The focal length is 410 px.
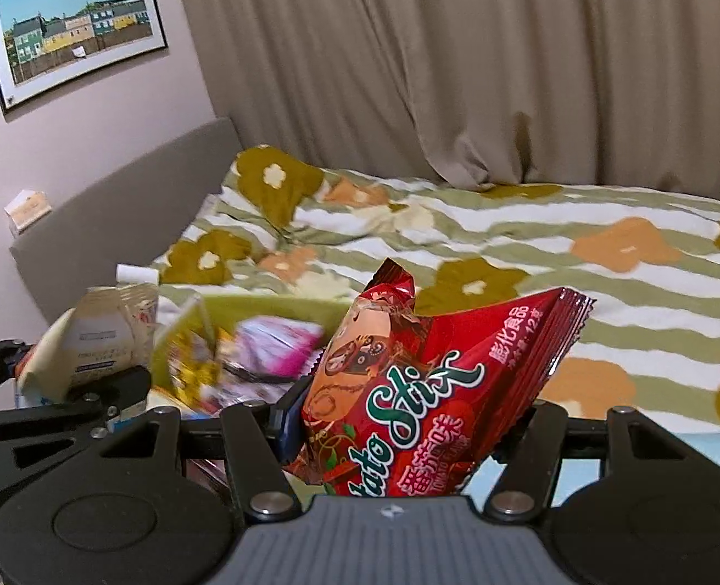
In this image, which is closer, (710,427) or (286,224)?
(710,427)

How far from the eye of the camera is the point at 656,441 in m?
0.067

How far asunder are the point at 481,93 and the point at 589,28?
42.7 cm

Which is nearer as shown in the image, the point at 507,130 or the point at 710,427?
the point at 710,427

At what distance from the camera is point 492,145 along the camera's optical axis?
1.245m

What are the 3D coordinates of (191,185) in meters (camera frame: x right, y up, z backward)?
(-0.657, 0.410, -1.455)

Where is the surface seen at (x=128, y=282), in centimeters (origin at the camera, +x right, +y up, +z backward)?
(-67.1, 2.9, -105.1)

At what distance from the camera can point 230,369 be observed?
0.394 metres

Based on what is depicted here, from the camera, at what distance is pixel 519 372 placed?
0.311 ft

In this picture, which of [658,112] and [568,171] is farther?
[568,171]

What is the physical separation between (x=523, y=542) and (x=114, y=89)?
1.682 meters

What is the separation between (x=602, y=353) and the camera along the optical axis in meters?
0.638

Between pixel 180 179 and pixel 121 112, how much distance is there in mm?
370

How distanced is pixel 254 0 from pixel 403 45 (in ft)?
2.235

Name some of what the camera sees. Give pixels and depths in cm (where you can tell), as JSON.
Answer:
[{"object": "red snack bag", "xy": [429, 383]}, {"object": "bed", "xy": [632, 290], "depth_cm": 72.2}, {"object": "cream bag", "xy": [94, 339]}, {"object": "yellow-green box", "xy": [275, 306], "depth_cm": 46.8}]

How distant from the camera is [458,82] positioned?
1.167 meters

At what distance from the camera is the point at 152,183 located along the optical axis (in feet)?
4.293

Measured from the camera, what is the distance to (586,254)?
2.798 feet
